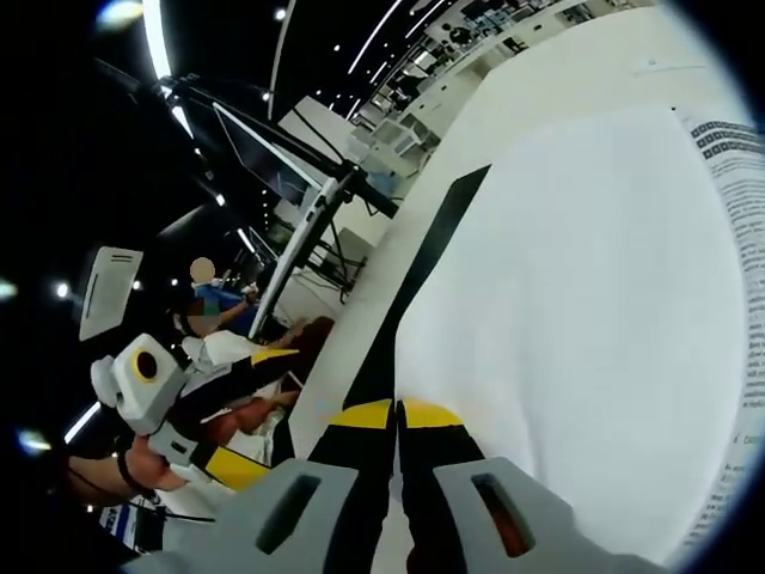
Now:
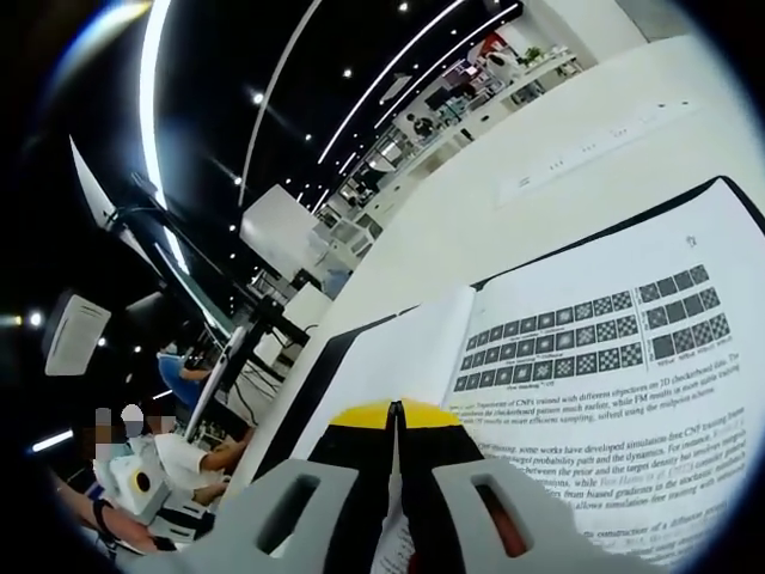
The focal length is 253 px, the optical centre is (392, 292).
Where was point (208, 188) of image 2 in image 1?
hidden
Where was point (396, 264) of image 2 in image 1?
[524, 112]
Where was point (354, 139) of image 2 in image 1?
[384, 49]
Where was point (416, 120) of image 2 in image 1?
[452, 29]
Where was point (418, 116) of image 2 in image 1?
[455, 25]
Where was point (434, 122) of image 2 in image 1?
[471, 32]
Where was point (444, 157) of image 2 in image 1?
[492, 61]
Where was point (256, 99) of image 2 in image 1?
[277, 17]
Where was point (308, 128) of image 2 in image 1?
[337, 39]
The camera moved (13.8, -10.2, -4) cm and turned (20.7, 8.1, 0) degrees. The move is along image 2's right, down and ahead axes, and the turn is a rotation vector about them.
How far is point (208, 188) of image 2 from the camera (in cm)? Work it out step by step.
In image 1: hidden, so can't triangulate
Estimated depth ≈ 279.6 cm
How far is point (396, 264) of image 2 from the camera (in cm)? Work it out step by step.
In image 1: (524, 112)
Lens distortion: too large to triangulate
Estimated depth ≈ 39.0 cm
